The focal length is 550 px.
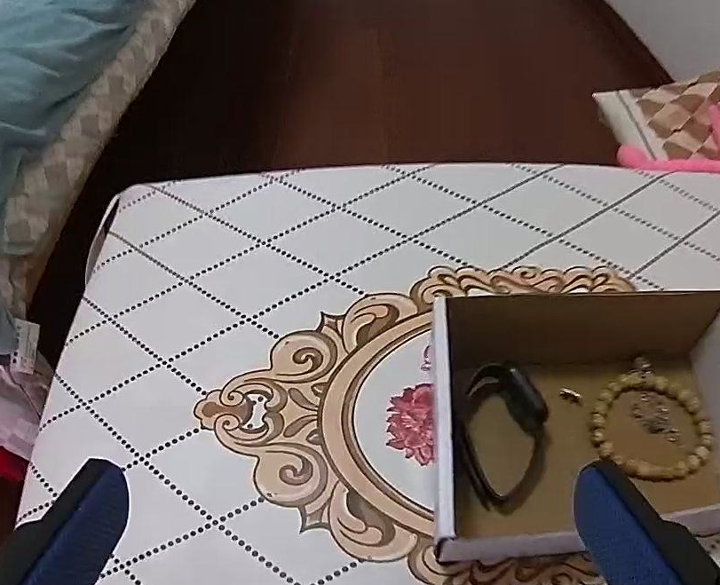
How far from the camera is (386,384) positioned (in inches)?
12.72

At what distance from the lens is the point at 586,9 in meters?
1.567

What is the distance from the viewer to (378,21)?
5.060 ft

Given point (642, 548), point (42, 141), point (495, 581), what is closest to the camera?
point (642, 548)

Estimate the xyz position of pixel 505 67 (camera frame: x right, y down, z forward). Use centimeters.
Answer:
(39.0, -60.0, 133.6)

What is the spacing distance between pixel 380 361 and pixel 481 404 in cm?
6.8

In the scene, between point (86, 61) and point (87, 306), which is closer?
point (87, 306)

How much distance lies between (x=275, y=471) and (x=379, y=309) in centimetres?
12.5

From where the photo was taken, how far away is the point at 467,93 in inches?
49.91

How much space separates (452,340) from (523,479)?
86mm

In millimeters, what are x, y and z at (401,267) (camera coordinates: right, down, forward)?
(29, -17, 375)

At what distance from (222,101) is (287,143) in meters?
0.283

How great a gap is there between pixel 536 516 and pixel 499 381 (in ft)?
0.254

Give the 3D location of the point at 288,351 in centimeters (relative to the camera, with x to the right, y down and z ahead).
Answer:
(-4.5, 3.8, 34.2)

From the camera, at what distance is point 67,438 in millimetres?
311

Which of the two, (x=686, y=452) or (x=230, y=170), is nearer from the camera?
(x=686, y=452)

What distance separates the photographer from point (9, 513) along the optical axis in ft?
2.322

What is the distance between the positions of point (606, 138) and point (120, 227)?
110.2 cm

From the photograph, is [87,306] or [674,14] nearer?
[87,306]

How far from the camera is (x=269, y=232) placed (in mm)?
406

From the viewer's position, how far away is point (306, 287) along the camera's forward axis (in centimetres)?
37.2

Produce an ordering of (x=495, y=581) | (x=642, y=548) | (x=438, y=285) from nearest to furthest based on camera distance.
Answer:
(x=642, y=548) → (x=495, y=581) → (x=438, y=285)

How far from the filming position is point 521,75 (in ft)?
4.306
